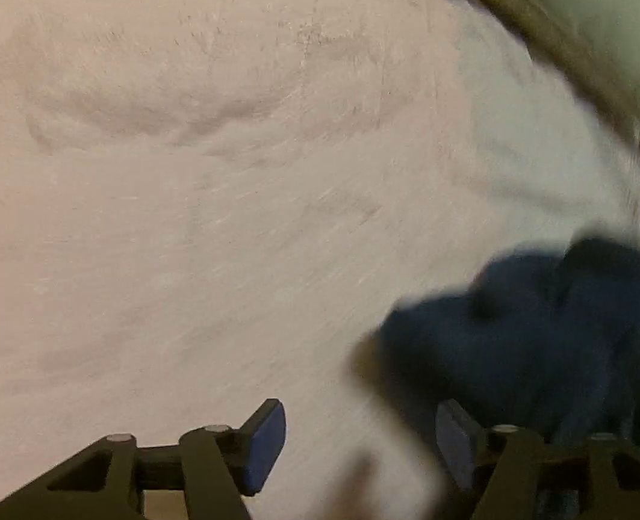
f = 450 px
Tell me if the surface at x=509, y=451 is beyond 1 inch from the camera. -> Yes
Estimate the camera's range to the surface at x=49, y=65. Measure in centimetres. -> 19.8 centimetres
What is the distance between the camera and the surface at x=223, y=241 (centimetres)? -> 20.6 centimetres
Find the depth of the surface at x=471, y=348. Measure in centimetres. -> 18.2 centimetres
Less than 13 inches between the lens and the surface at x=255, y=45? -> Yes
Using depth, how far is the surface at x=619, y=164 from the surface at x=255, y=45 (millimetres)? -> 412 millimetres
